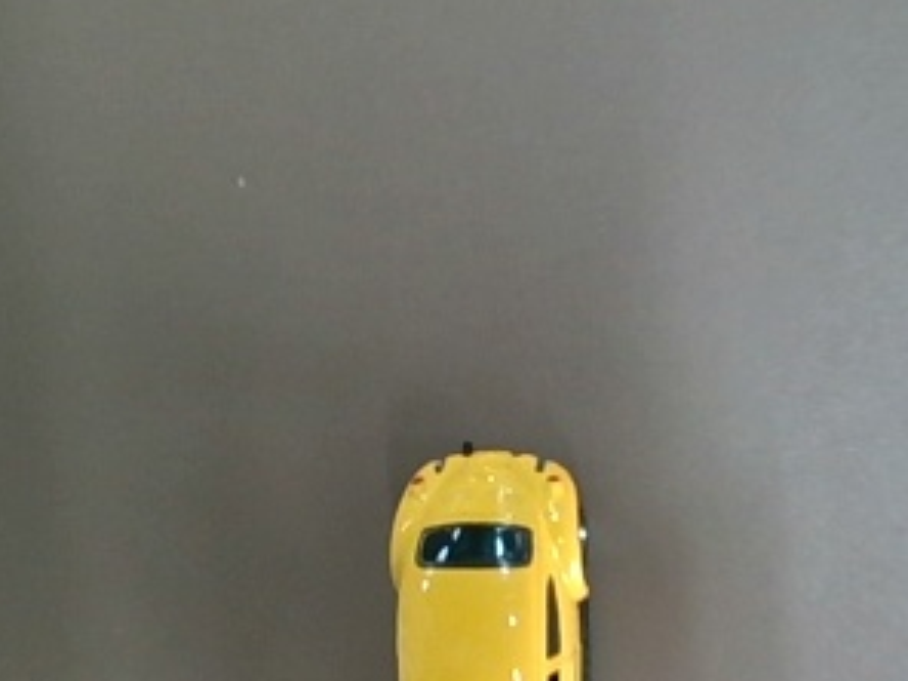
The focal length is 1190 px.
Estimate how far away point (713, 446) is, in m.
0.293
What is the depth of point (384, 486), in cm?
29.8
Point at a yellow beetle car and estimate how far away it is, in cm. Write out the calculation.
Position in the image: (486, 544)
Edge pixels: (400, 668), (584, 662)
Size in pixels = √((584 - 400)² + (668 - 662)²) = 184 px
Real size ≈ 4.4 cm
Depth = focal length · real size / size in pixels = 1190 · 4.4 / 184 = 28.5 cm
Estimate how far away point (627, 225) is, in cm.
28.9
